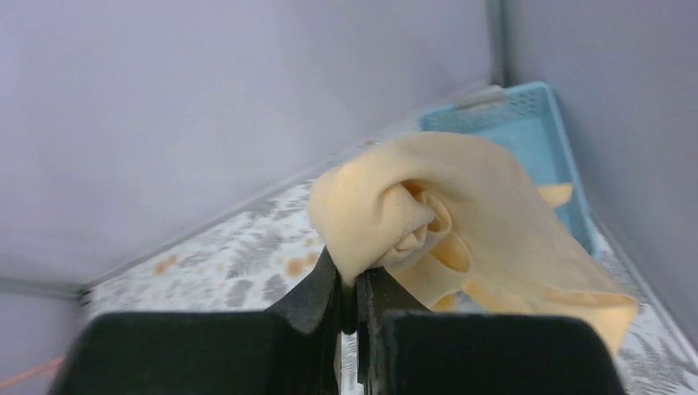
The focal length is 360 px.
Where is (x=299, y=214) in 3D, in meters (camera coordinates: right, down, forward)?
(-0.113, 0.027, 0.755)

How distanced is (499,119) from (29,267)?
42.50 inches

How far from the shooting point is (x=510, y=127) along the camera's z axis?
0.633m

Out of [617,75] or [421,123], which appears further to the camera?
[421,123]

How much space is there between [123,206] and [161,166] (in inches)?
6.07

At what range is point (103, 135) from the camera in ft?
1.867

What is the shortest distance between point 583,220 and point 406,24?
38.0cm

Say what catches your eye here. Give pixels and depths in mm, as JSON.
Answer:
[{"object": "clothing", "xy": [478, 206], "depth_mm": 142}]

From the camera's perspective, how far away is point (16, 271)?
82.6 centimetres

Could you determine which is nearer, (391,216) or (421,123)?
(391,216)

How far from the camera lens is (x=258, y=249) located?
2.504 ft

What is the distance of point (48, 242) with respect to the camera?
2.499 ft

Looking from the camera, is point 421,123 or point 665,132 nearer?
point 665,132

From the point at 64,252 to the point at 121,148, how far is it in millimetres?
397

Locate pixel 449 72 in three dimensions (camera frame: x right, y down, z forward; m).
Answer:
(0.177, -0.239, 0.652)

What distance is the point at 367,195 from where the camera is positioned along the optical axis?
114 mm

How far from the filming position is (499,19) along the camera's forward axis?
1.853ft

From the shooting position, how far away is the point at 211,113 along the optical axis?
59.0 cm
